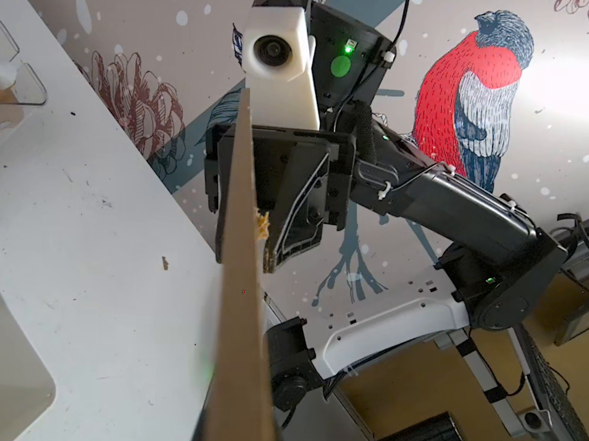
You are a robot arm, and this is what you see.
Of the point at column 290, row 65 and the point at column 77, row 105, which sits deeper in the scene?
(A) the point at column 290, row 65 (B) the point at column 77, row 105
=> (B) the point at column 77, row 105
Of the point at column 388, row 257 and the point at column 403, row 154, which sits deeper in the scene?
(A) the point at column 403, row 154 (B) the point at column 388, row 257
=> (B) the point at column 388, row 257
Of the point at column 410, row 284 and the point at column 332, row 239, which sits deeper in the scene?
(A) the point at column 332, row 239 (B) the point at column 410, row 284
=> (A) the point at column 332, row 239
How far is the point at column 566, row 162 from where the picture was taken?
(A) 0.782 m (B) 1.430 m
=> (A) 0.782 m
